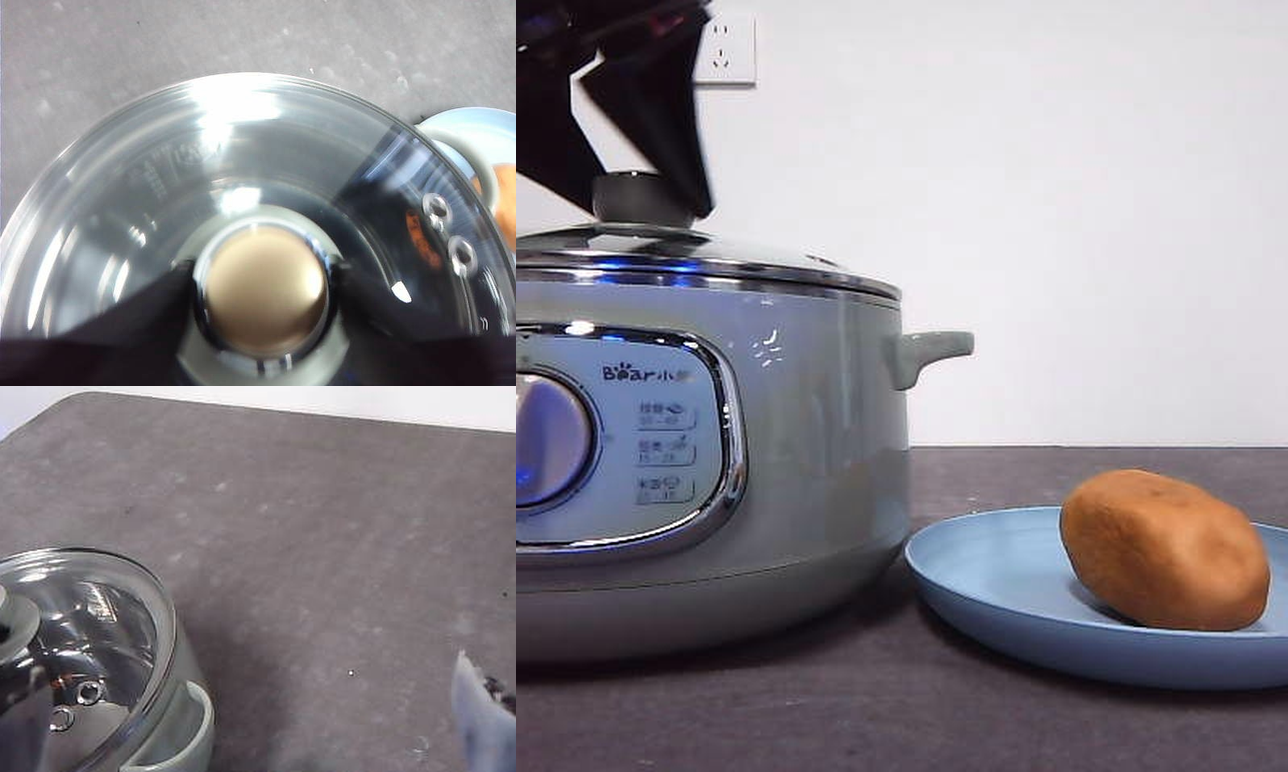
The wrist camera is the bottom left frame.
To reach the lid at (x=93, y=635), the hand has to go left.
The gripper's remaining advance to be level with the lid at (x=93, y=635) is 36.5cm.
